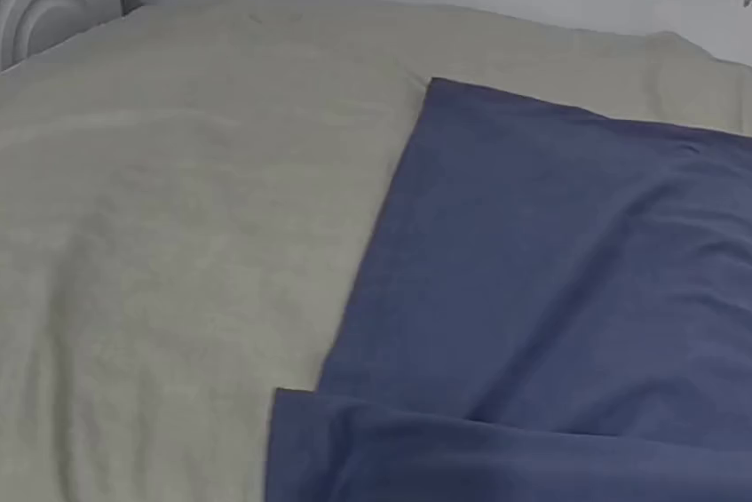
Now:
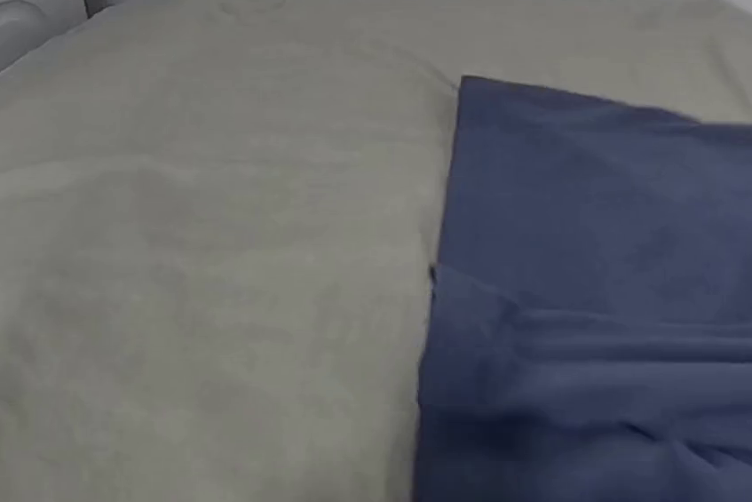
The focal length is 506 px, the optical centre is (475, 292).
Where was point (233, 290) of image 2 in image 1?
[262, 182]
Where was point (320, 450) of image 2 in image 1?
[308, 253]
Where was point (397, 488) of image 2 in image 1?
[349, 271]
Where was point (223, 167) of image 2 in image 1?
[256, 121]
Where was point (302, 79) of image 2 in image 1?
[315, 72]
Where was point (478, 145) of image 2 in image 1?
[434, 119]
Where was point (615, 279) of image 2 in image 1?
[507, 192]
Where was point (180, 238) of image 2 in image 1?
[226, 156]
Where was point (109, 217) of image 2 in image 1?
[172, 143]
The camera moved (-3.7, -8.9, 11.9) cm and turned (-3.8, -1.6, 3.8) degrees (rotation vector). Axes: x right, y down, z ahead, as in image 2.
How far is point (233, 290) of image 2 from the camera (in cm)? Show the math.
In image 1: (262, 182)
Lens distortion: too large to triangulate
Depth ~ 21.4 cm
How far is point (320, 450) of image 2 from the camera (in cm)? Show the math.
In image 1: (308, 253)
Lens distortion: too large to triangulate
Depth ~ 16.4 cm
